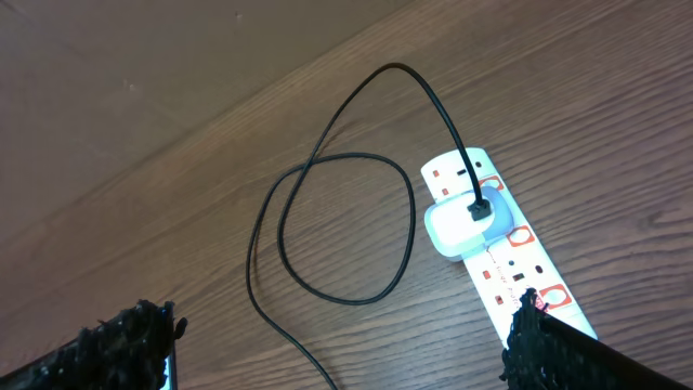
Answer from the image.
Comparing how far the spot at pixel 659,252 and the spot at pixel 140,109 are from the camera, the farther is the spot at pixel 140,109.
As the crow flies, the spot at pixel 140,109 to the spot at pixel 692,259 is 65.9 cm.
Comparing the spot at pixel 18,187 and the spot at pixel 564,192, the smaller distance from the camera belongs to the spot at pixel 564,192.
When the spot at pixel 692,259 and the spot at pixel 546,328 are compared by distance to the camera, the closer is the spot at pixel 546,328.
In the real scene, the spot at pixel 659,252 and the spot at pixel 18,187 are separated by 88.0 cm, point to point.
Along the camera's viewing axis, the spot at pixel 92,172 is 61.5 cm out.
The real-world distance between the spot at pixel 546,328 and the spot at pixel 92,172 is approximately 72.8 cm.
